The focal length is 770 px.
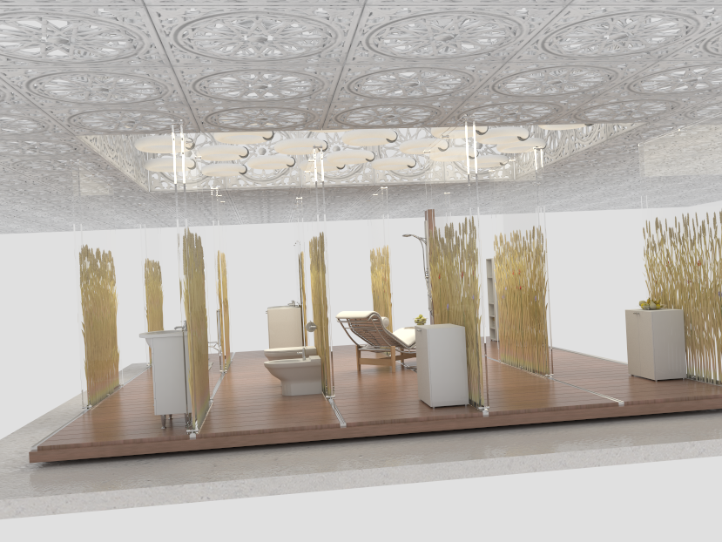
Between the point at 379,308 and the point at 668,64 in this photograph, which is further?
the point at 379,308

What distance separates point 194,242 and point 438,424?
270 cm

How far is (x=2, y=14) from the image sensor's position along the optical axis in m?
4.38

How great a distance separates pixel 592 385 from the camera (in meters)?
7.90

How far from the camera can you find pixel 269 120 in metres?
7.53

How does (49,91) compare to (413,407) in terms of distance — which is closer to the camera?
(49,91)

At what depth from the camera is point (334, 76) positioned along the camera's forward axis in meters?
6.01

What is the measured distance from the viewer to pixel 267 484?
18.1ft

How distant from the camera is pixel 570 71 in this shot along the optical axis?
6.17 m

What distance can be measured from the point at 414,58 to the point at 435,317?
3461 mm

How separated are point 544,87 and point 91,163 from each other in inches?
224

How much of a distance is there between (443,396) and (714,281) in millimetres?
2891

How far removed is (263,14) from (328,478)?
3.18 m

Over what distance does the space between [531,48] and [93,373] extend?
220 inches

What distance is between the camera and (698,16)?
497 cm

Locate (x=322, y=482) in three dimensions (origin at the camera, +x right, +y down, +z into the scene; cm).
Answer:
(-28, 152, 556)

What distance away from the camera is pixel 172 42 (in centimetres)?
500

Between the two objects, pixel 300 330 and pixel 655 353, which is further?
pixel 300 330

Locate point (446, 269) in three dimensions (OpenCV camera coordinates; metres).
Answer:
(0.86, -0.01, 7.74)

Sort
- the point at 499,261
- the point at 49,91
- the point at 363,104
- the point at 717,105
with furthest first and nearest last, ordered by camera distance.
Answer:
1. the point at 499,261
2. the point at 717,105
3. the point at 363,104
4. the point at 49,91

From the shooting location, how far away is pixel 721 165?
721 cm

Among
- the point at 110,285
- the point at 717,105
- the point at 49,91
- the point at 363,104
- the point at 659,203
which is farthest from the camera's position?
the point at 110,285

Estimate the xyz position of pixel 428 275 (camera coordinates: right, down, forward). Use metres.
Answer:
(1.22, 0.09, 13.80)
